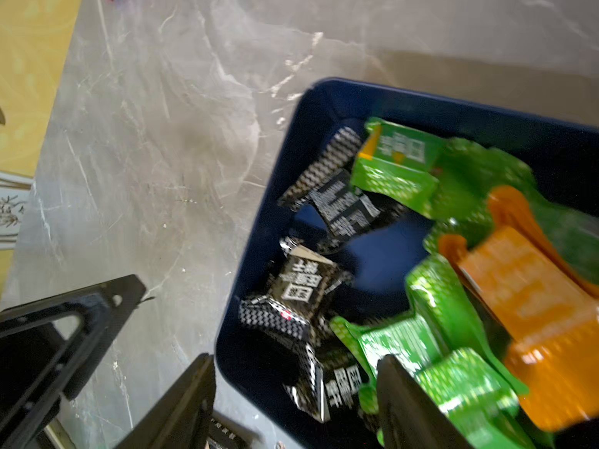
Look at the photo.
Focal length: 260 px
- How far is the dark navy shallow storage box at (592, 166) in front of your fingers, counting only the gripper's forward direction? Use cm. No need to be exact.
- ~6 cm
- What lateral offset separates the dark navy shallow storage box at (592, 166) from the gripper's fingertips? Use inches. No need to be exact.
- Right: 6 in
